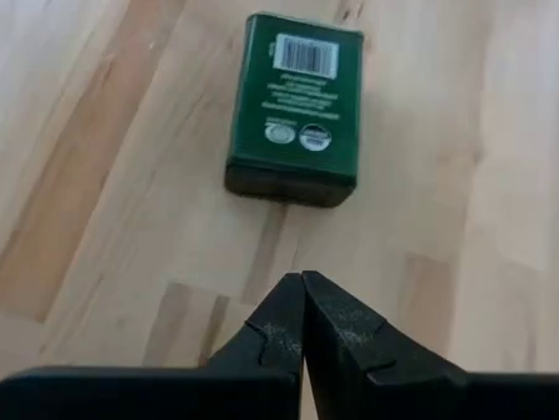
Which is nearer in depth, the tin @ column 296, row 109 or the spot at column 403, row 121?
the tin @ column 296, row 109

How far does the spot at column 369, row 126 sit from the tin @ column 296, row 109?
56 millimetres

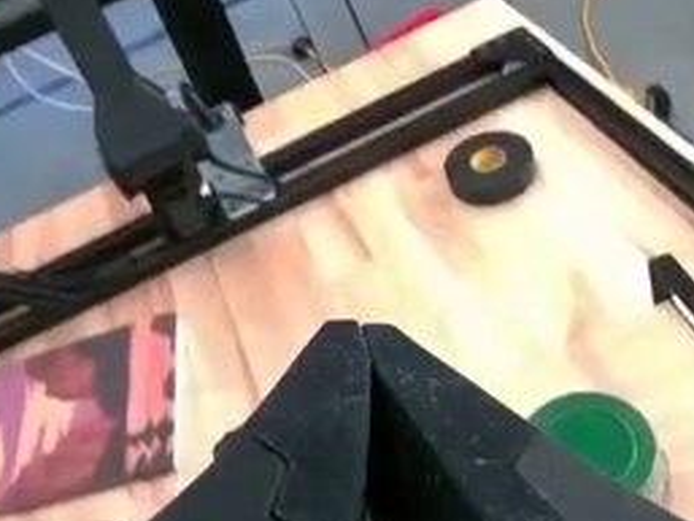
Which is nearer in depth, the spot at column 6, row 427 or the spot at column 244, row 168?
the spot at column 6, row 427

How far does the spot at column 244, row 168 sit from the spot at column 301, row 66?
1697 millimetres

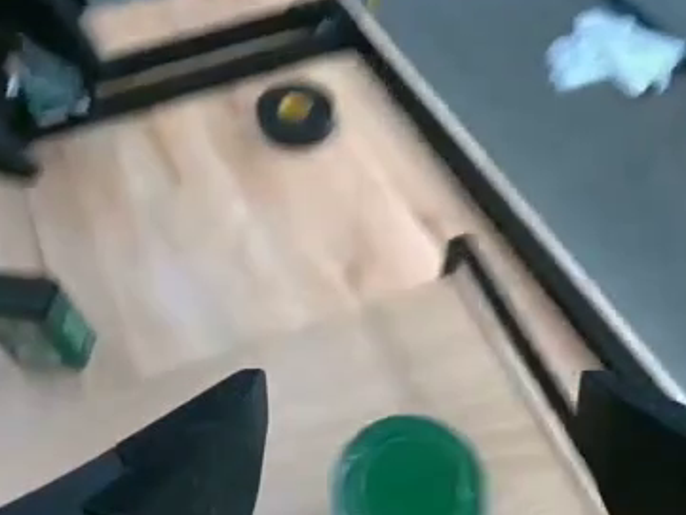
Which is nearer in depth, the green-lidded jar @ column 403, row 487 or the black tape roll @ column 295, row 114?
the green-lidded jar

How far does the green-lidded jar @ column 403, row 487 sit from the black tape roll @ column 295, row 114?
485 millimetres

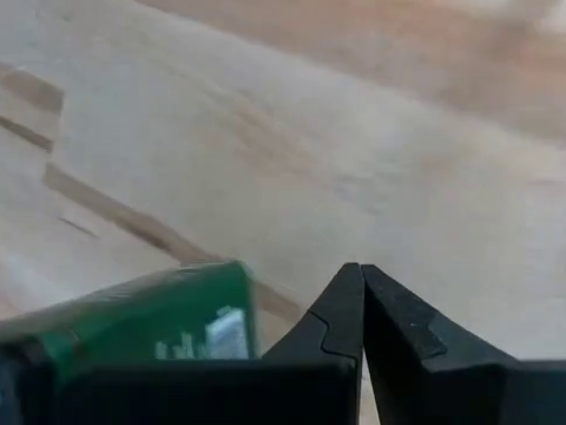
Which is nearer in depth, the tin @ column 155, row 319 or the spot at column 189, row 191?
the tin @ column 155, row 319

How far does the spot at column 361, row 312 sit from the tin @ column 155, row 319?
55 millimetres

